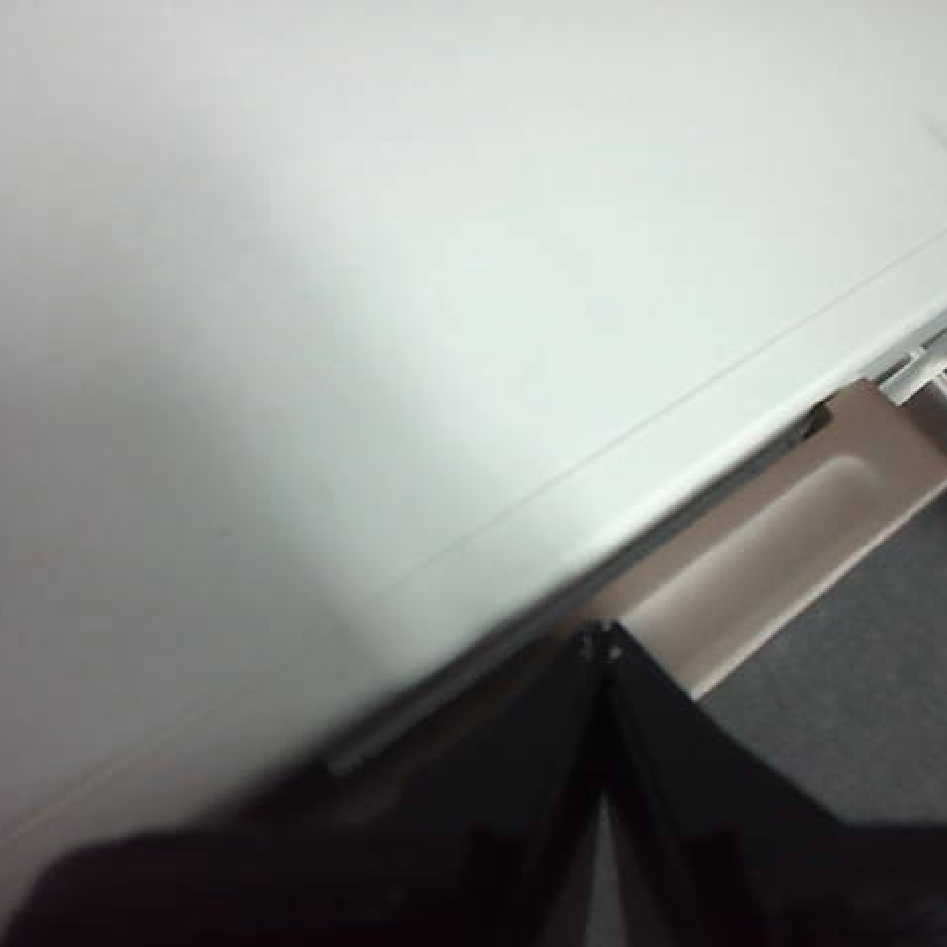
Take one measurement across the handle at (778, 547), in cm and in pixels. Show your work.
Real size ≈ 2.2 cm
Edges: (733, 494), (819, 595)
Size in pixels = sqrt((819 - 733)^2 + (595 - 494)^2) = 133 px
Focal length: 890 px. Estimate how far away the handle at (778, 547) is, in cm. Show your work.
Distance = focal length * real size / size in pixels = 890 * 2.2 / 133 = 14.7 cm
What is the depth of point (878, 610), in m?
0.371
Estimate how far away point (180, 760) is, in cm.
11.2
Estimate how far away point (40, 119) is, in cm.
14.1
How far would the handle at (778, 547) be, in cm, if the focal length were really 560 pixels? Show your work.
Distance = focal length * real size / size in pixels = 560 * 2.2 / 133 = 9.3 cm
